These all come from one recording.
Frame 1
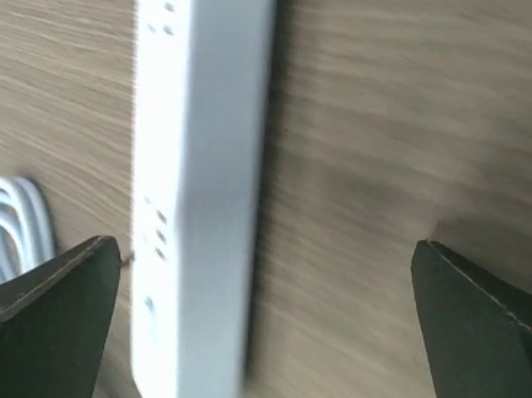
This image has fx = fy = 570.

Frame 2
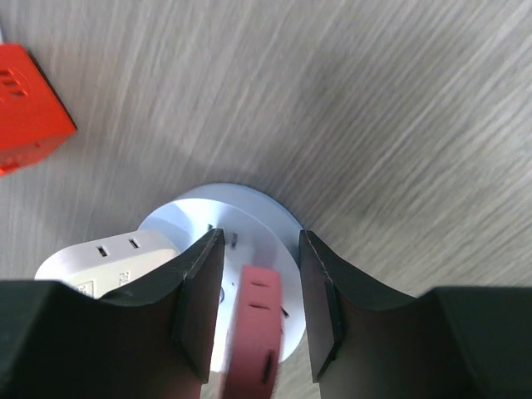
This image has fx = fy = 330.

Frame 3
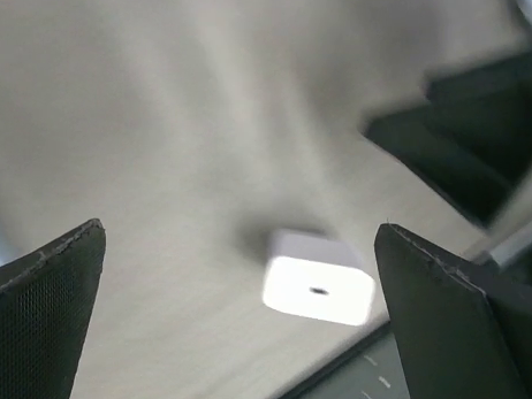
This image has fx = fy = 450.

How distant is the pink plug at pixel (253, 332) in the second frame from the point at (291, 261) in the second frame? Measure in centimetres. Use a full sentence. Between the point at (291, 261) in the second frame and the pink plug at pixel (253, 332) in the second frame, the distance is 4.2 cm.
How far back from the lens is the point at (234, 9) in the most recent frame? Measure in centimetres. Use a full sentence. The camera sees the point at (234, 9) in the most recent frame at a depth of 25.9 cm.
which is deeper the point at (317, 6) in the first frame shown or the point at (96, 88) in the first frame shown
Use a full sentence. Out of the point at (317, 6) in the first frame shown and the point at (96, 88) in the first frame shown, the one further from the camera is the point at (96, 88) in the first frame shown.
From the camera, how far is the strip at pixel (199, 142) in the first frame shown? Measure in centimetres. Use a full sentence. The estimated depth of the strip at pixel (199, 142) in the first frame shown from the camera is 16.4 cm.
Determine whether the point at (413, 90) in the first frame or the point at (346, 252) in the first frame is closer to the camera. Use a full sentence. Comparing how far the point at (413, 90) in the first frame and the point at (346, 252) in the first frame are from the camera, the nearer is the point at (413, 90) in the first frame.
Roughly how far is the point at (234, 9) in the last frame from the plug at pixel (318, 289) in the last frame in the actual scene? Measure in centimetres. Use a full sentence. The point at (234, 9) in the last frame and the plug at pixel (318, 289) in the last frame sit about 16.9 cm from each other.
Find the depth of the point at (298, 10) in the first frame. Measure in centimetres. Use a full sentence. By my estimate, the point at (298, 10) in the first frame is 16.8 cm from the camera.
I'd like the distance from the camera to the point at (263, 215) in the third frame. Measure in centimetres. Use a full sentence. Along the camera's viewing axis, the point at (263, 215) in the third frame is 30.0 cm out.
